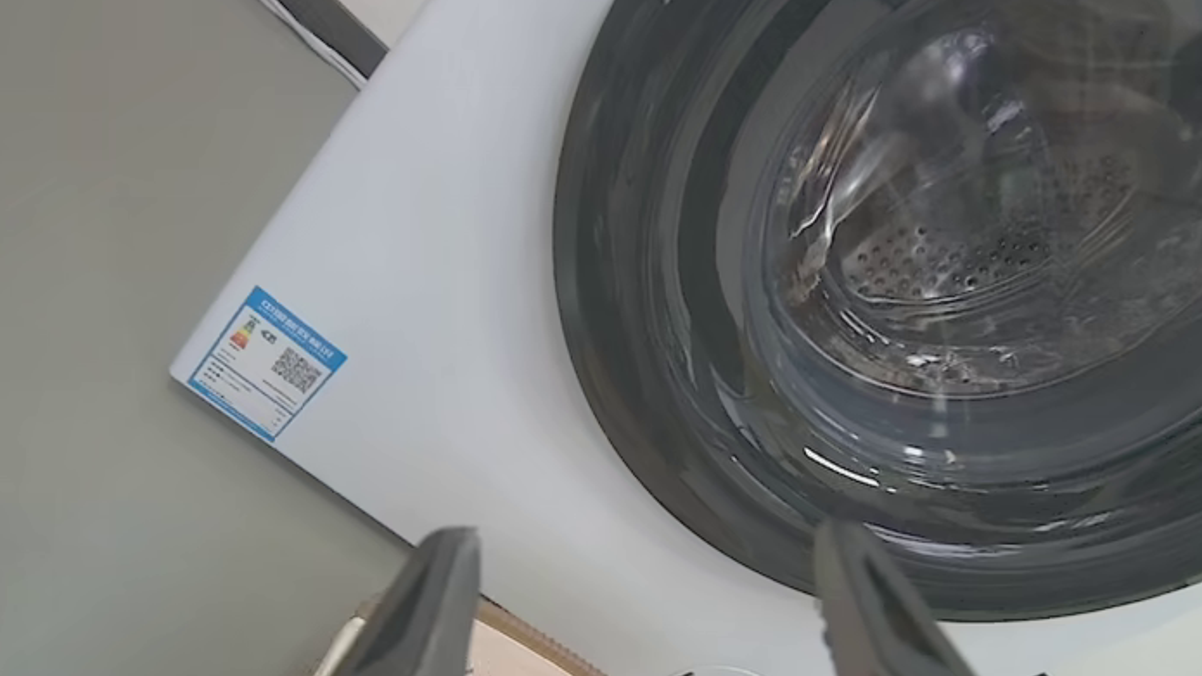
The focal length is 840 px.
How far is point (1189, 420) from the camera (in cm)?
48.7
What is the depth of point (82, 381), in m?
0.53
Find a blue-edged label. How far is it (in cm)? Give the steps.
Pixel: (274, 362)
Edges: (221, 334), (307, 400)
Size in pixels = √((307 − 221)² + (400 − 334)²) = 108 px
Real size ≈ 6.7 cm
Depth = focal length × real size ÷ size in pixels = 840 × 6.7 ÷ 108 = 52.1 cm
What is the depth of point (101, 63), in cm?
67.2
